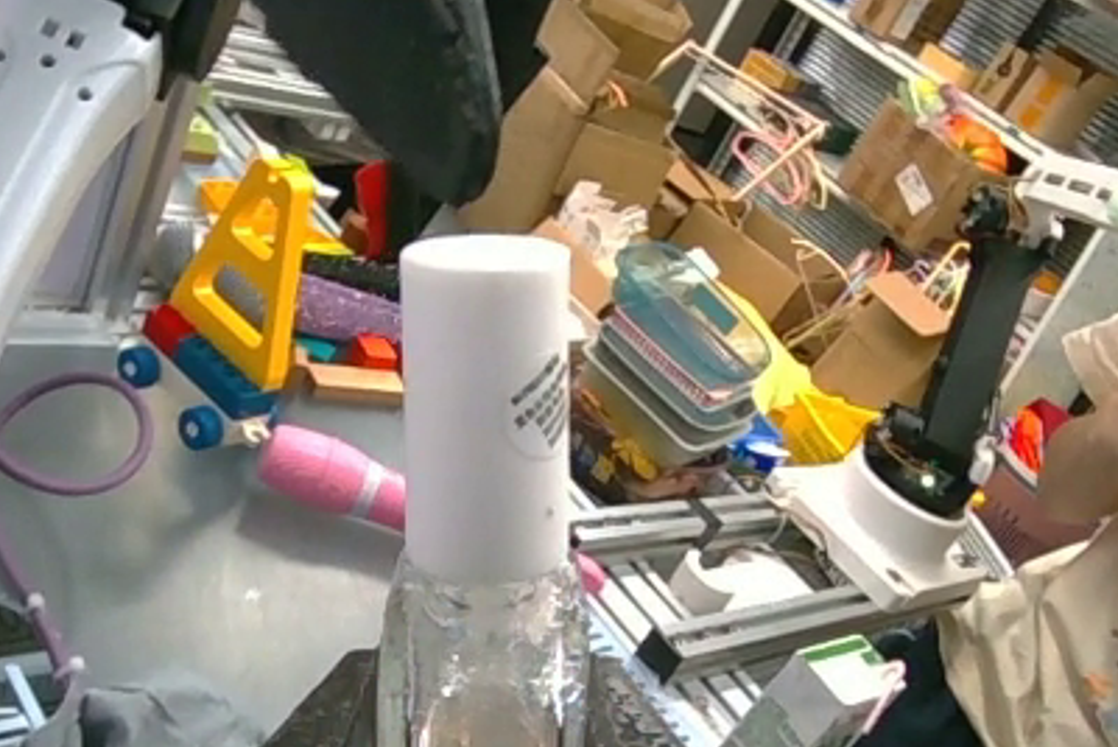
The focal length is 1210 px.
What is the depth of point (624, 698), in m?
0.13
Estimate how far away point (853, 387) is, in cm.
333.2
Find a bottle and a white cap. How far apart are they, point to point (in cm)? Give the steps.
Bottle: at (487, 636), depth ~ 11.7 cm
White cap: at (487, 404), depth ~ 10.8 cm
Offset in the image plane ~ 2.2 cm
Depth offset = 11.7 - 10.8 = 0.9 cm
Distance = sqrt(offset in the image plane**2 + depth offset**2) = sqrt(2.2**2 + 0.9**2) = 2.4 cm
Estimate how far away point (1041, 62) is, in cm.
345.6
